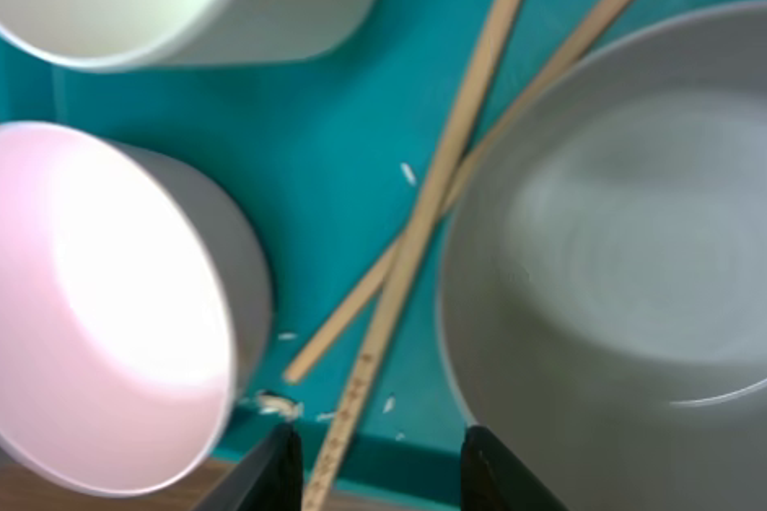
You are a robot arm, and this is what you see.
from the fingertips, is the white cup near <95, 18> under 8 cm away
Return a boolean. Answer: false
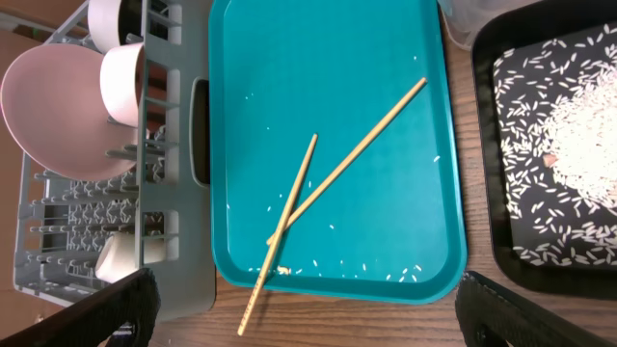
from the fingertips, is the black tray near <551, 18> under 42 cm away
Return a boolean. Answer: true
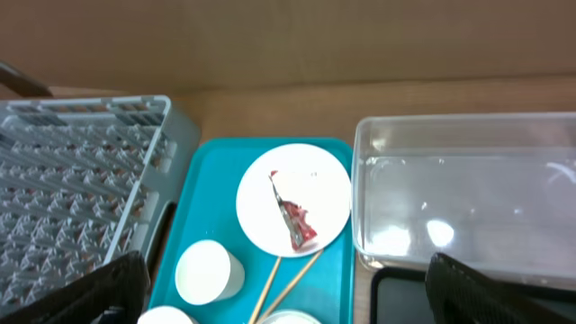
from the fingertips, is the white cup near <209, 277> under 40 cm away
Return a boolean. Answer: true
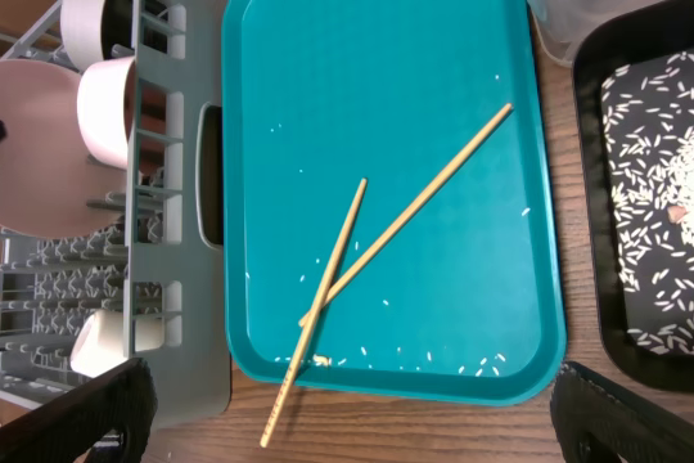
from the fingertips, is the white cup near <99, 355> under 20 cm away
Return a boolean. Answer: false
